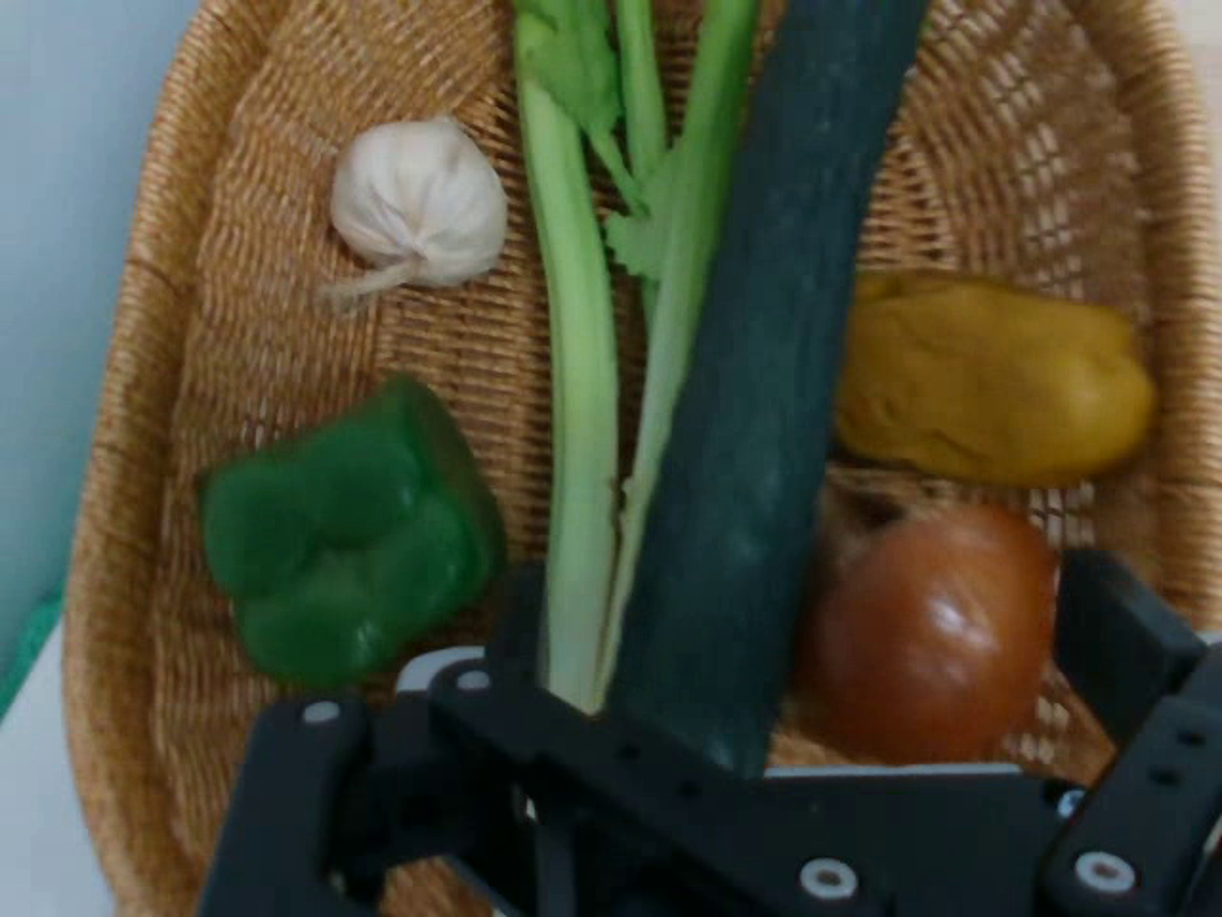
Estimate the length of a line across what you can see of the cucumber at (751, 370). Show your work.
Real size ≈ 3.2 cm
Opposite edges: (694, 359), (833, 387)
Apparent size = √((833 - 694)² + (387 - 359)²) = 142 px
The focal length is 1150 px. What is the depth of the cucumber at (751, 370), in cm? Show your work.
Distance = focal length × real size / apparent size = 1150 × 3.2 / 142 = 25.9 cm
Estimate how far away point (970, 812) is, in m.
0.11
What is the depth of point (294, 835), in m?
0.10
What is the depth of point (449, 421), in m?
0.31
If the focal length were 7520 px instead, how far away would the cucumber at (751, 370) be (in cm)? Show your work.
Distance = focal length × real size / apparent size = 7520 × 3.2 / 142 = 169.5 cm
